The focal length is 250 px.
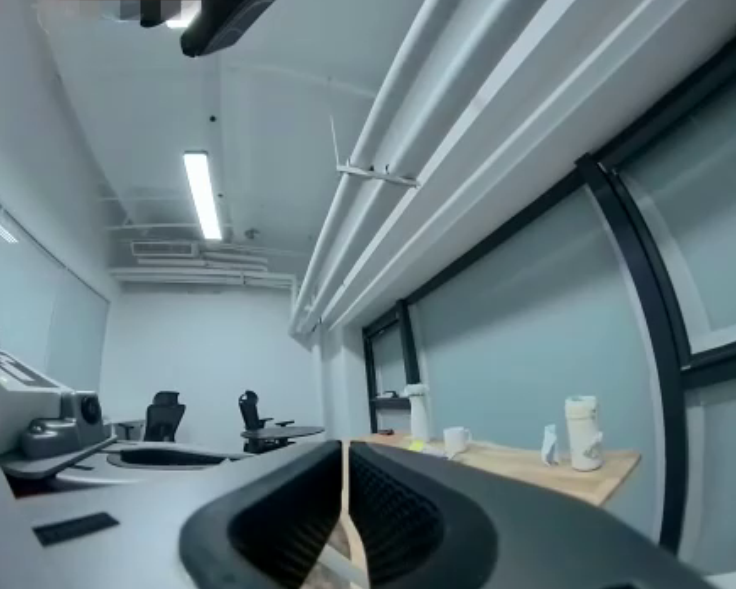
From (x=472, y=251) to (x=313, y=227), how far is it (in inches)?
94.83

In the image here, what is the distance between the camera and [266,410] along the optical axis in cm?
298.8

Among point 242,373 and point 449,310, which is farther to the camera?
point 242,373

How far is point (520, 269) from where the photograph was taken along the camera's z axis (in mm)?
1221

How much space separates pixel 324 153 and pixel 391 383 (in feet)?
7.67

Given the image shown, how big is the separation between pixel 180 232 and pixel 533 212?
391.4cm

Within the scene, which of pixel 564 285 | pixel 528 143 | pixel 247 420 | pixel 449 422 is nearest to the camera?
pixel 528 143

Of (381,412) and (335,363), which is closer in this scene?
(381,412)

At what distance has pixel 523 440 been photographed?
1.07 m

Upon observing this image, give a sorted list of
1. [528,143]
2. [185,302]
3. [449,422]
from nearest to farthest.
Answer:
[528,143] < [449,422] < [185,302]

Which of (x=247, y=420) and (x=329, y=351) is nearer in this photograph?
(x=247, y=420)

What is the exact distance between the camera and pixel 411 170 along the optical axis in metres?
1.15

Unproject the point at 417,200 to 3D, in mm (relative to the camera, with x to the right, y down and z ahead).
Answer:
(271, -518, 1373)

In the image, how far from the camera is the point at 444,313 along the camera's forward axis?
70.16 inches

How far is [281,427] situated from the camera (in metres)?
2.35

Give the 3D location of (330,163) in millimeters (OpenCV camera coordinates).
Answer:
(-365, -1347, 2472)

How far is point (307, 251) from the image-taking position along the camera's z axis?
3.81 metres

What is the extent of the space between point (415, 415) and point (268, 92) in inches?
98.49

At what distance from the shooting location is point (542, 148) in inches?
31.51

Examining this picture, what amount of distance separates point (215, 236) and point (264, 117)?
132.9cm

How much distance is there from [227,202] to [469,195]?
8.866 feet

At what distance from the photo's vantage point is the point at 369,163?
1.10 meters

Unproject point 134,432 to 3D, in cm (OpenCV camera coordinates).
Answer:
(-254.9, 146.8, 191.1)
